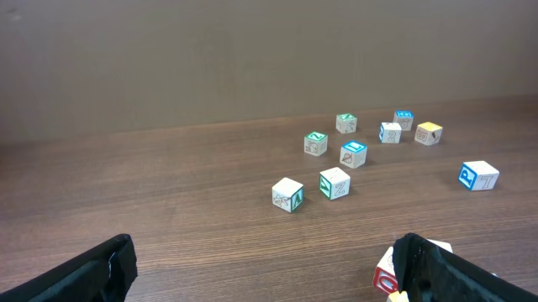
the small wooden cube @ (429, 132) vs the airplane cube @ (334, 180) farther: the small wooden cube
the airplane cube @ (334, 180) est. width: 1.7 inches
the small wooden cube @ (429, 132) real width: 1.6 inches
